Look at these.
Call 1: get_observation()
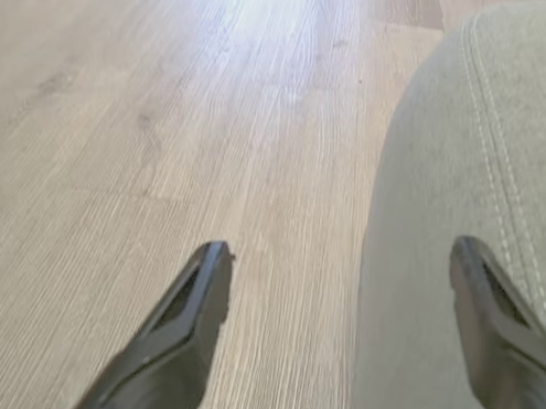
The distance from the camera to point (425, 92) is 32.6 centimetres.
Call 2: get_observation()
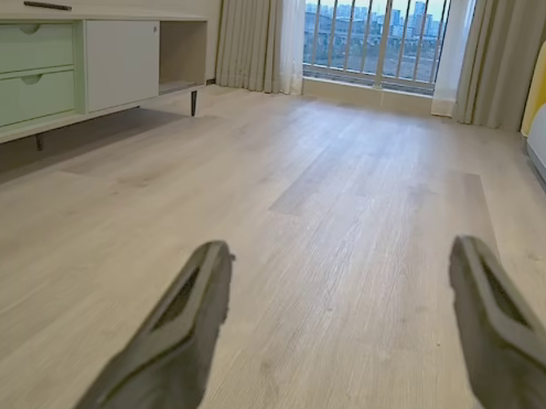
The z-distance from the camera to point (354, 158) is 240.9 centimetres.
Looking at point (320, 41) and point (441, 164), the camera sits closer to point (441, 164).
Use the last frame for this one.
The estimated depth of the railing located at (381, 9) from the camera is 376.6 centimetres.
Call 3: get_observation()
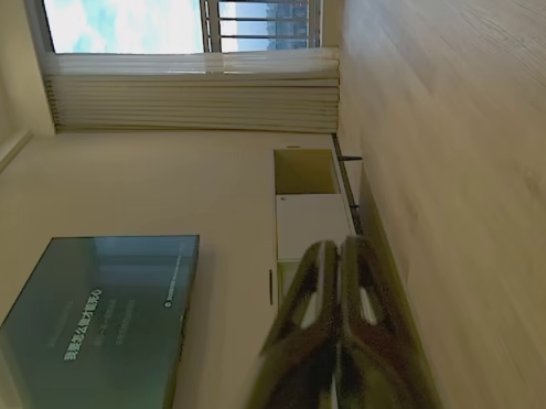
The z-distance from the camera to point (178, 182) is 344.6 centimetres.
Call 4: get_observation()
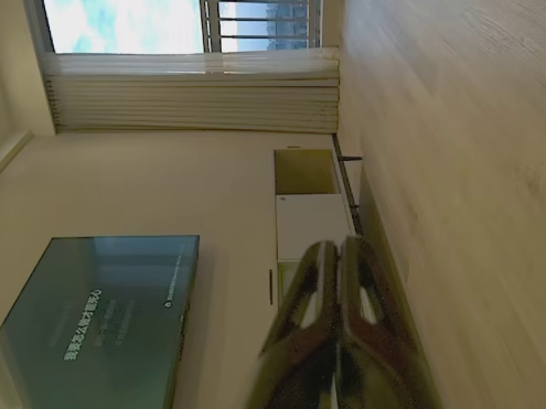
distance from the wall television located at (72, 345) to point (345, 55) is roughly 223.7 centimetres
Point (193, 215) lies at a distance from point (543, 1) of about 244.0 centimetres.
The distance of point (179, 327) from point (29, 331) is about 61.6 centimetres.
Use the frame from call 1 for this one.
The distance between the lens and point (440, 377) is 18.9 centimetres.
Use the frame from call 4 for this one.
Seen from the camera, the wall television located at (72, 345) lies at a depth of 228.3 centimetres.
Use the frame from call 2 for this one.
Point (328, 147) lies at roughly 251.7 centimetres from the camera.
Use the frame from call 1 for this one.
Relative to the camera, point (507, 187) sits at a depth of 21.3 centimetres.
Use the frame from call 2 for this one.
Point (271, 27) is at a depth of 370.3 centimetres.
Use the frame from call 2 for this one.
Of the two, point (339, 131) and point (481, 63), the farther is point (481, 63).
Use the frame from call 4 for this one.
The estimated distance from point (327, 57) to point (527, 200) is 293.9 centimetres.
